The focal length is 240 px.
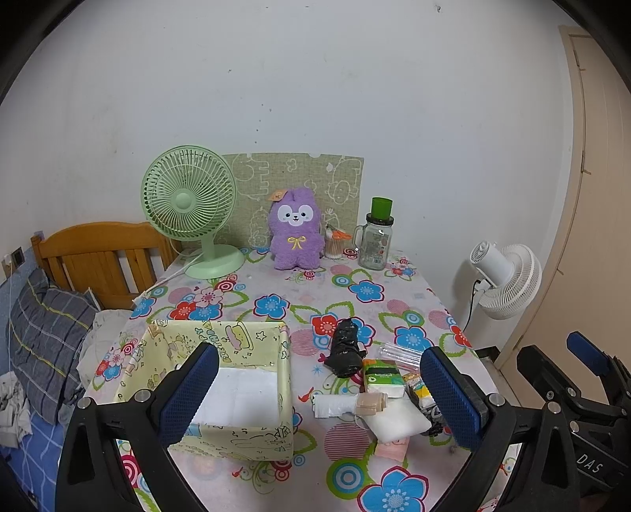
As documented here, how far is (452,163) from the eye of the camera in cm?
64.2

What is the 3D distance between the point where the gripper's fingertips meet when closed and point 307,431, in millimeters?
215

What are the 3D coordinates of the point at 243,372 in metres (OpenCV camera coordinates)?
(-0.110, 0.145, 0.330)

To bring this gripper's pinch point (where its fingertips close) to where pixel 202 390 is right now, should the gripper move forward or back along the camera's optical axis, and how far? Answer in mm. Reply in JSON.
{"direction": "back", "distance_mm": 42}

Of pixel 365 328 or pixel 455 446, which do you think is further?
pixel 365 328

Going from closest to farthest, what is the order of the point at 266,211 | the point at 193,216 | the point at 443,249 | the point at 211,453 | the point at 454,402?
the point at 454,402 → the point at 211,453 → the point at 193,216 → the point at 266,211 → the point at 443,249

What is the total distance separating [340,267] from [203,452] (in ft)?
1.757

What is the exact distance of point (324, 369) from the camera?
35.9 cm

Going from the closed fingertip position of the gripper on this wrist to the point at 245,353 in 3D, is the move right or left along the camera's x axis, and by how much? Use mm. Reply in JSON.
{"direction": "left", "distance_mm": 101}

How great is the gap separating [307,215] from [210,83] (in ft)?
1.601

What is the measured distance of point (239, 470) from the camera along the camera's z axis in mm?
208

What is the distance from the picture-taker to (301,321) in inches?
17.92

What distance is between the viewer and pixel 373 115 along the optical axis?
56.2cm

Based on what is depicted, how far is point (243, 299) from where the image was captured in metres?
0.507

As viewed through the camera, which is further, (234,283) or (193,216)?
(234,283)

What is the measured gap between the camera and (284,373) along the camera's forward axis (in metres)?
0.241

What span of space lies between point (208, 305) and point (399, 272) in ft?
1.604

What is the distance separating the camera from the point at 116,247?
2.092 ft

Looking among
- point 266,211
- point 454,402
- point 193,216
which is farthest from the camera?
point 266,211

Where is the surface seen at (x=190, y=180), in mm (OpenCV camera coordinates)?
(-252, -187, 405)

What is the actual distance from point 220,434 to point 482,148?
0.983 meters

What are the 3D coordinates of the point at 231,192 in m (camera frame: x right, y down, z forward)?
(-0.181, -0.173, 0.467)

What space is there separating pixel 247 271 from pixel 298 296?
16.9 centimetres

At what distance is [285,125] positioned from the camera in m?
0.564

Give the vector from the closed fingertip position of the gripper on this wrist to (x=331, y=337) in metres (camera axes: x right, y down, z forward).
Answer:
(0.024, 0.077, 0.293)

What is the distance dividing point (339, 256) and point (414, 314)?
289mm

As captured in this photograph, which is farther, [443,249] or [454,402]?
[443,249]
